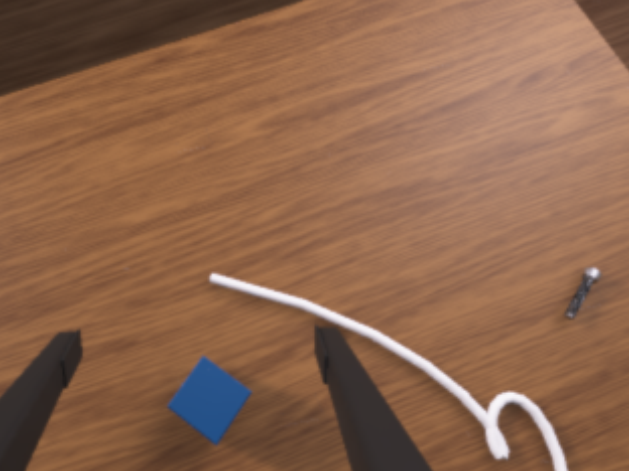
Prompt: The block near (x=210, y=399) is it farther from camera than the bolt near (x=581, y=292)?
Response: No.

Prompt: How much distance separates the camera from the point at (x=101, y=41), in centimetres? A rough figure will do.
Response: 70 cm.

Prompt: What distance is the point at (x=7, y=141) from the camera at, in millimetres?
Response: 297 mm.

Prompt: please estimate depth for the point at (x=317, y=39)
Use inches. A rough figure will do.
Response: 14 in.

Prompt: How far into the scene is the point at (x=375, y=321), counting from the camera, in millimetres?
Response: 299 mm.

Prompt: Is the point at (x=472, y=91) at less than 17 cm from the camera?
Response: No.

